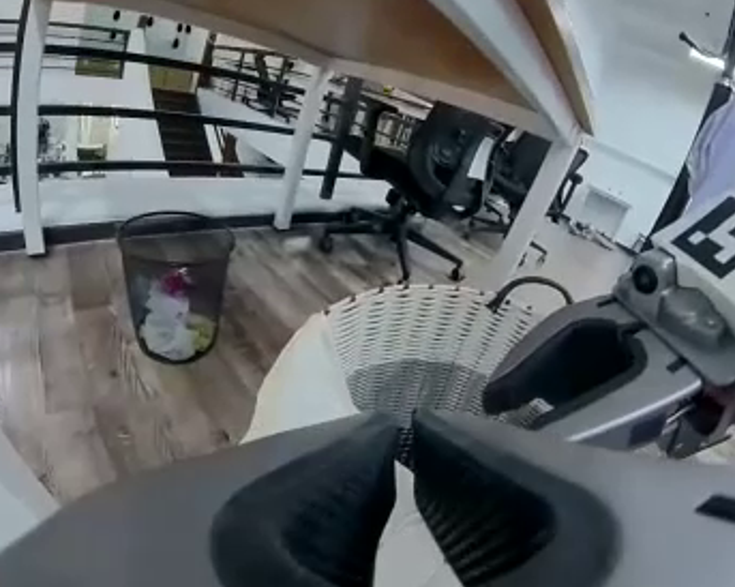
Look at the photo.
Along the optical axis, pixel (251, 249) is offset behind pixel (549, 121) by 0.74 m.
The photo places pixel (669, 140) at a depth of 3.29 m.
Pixel (226, 200) lies at roughly 1.27 m from the camera.
Looking through the camera, pixel (234, 189) is about 1.38 m away.
Between pixel (637, 93) and pixel (684, 330), the one closer to the camera is pixel (684, 330).
Measured in 3D, the distance from pixel (637, 93) to pixel (669, 140) is 0.89 m.
